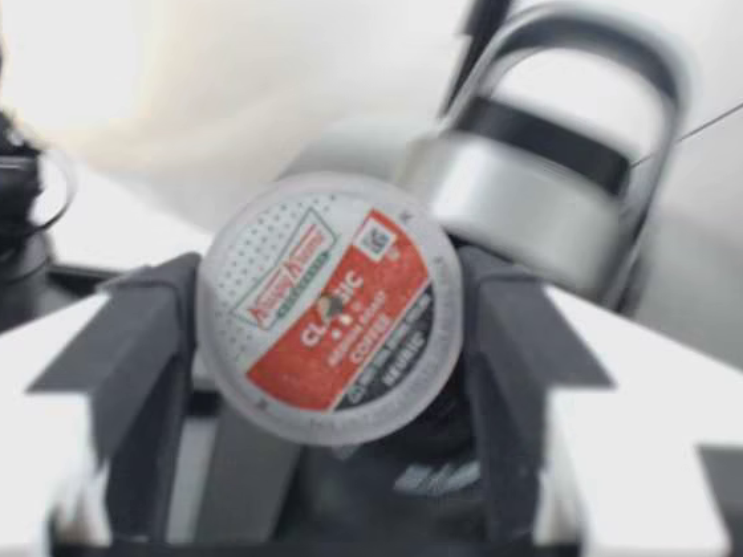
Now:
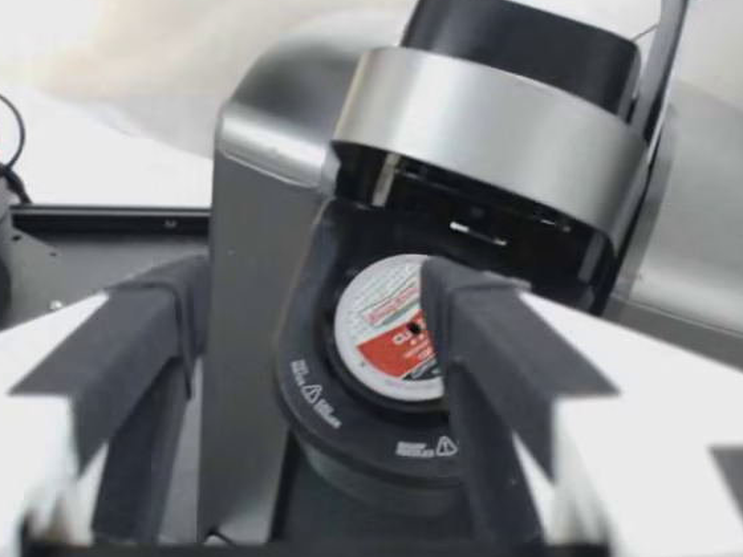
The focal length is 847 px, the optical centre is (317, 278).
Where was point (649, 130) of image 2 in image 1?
[636, 234]
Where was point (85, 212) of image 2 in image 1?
[112, 273]
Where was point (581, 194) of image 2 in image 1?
[579, 267]
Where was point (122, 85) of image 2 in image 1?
[158, 164]
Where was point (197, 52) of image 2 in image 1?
[231, 142]
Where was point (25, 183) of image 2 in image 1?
[58, 241]
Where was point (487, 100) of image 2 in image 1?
[510, 183]
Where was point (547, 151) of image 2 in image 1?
[554, 229]
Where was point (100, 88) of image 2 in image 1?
[136, 164]
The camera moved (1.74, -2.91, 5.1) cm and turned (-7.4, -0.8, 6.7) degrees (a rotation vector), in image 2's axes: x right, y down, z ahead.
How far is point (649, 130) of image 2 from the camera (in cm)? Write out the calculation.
In image 1: (636, 234)
Lens distortion: small
Corrected for the turn = (636, 234) rotated by (7.4, 0.8, -6.7) degrees = (642, 84)
Parallax in y = 84 − 130 = -46 px
Pixels from centre = 84 − 278 = -194 px
Depth = (focal length × move down − pixels from centre × move ahead) ÷ parallax = (847 × (-2.91) − (-194) × 5.1) ÷ (-46) = (-2464.77 − (-989.4)) ÷ (-46) = -1475.37 ÷ (-46) = 32.1 cm
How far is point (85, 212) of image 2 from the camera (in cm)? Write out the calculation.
In image 1: (112, 273)
Lens distortion: small
Corrected for the turn = (112, 273) rotated by (7.4, 0.8, -6.7) degrees = (117, 187)
Parallax in x = 117 − 85 = 32 px
Pixels from centre = 117 − 317 = -200 px
Depth = (focal length × move right − pixels from centre × move ahead) ÷ parallax = (847 × 1.74 − (-200) × 5.1) ÷ 32 = (1473.78 − (-1020)) ÷ 32 = 2493.78 ÷ 32 = 77.9 cm
